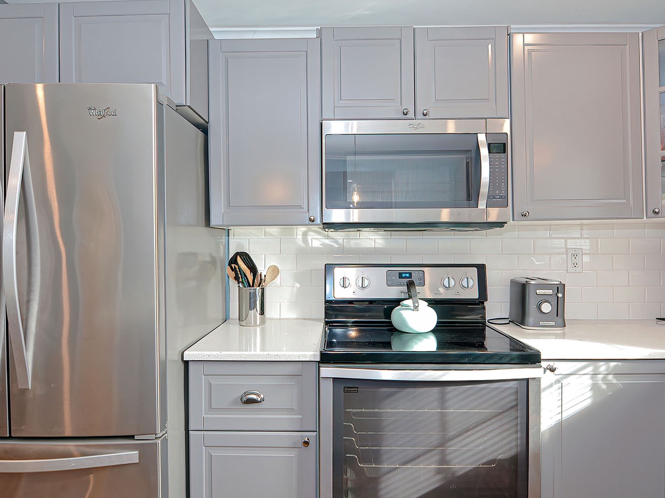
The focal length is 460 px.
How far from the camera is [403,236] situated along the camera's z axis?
7.81ft

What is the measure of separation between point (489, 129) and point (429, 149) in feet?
0.89

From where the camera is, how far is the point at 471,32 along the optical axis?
200cm

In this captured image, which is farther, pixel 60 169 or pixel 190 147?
pixel 190 147

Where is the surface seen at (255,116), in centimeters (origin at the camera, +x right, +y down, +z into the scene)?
(-34, -59, 202)

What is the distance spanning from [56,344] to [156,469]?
0.53 meters

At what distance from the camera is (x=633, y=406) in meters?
1.73

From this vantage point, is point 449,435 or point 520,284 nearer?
point 449,435

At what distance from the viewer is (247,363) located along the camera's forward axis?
5.67 feet

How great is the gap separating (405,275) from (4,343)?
1.60 metres

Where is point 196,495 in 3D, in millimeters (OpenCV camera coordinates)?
(-505, 917, 1718)

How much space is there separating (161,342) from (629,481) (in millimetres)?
1785

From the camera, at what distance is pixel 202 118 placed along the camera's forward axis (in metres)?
1.96

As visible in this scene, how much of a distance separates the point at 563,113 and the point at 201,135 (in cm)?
158

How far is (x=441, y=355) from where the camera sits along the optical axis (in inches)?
66.1

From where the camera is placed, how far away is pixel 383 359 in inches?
66.5

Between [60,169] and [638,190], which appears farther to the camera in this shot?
[638,190]

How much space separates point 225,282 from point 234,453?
0.88 m

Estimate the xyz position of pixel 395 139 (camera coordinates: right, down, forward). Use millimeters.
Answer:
(272, -476, 2004)

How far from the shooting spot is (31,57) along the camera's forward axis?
1.81 metres

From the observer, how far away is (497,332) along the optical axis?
6.73 ft
